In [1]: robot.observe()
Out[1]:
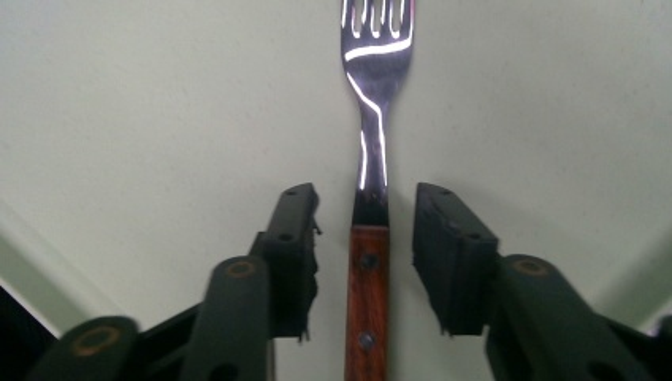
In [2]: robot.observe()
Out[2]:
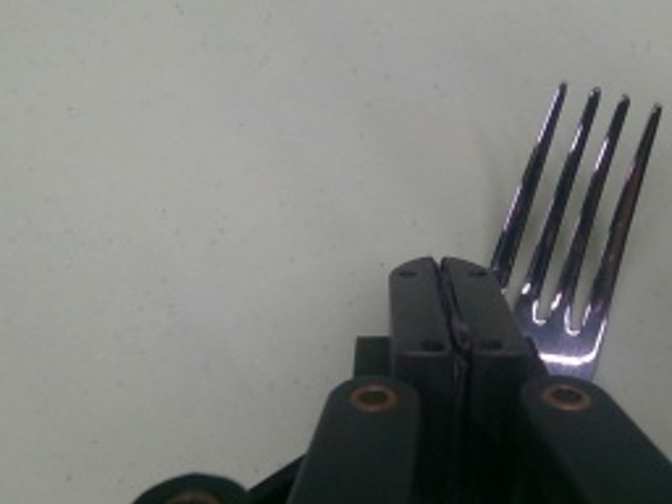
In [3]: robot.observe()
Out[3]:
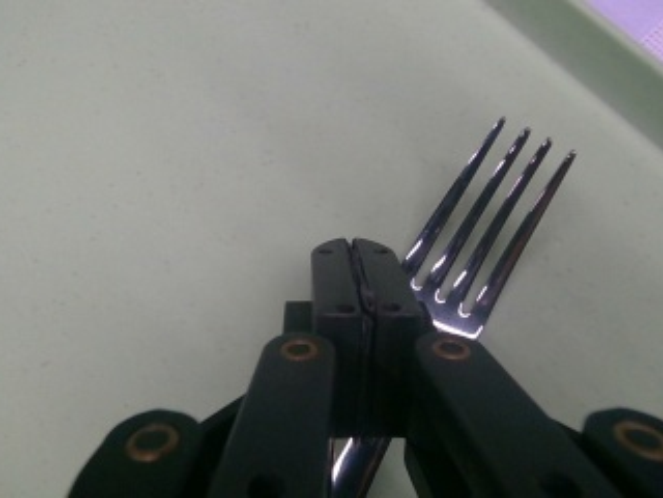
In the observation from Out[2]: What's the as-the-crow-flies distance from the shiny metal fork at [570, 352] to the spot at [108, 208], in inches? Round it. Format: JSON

{"value_in": 4}

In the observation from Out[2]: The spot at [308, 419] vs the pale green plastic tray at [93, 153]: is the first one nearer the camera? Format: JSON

{"value": true}

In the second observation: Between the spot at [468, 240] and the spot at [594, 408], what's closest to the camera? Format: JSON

{"value": "spot at [594, 408]"}

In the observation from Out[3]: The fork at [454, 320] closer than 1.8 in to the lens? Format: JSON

{"value": false}

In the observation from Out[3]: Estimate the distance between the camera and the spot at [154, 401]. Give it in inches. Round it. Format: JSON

{"value_in": 4}

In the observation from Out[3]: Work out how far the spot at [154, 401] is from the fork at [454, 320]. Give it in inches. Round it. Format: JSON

{"value_in": 3}

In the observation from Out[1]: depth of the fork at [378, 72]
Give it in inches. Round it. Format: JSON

{"value_in": 5}

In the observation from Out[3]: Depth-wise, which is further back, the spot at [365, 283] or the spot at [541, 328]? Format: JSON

{"value": "spot at [541, 328]"}

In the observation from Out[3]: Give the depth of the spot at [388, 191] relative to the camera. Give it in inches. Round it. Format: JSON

{"value_in": 5}

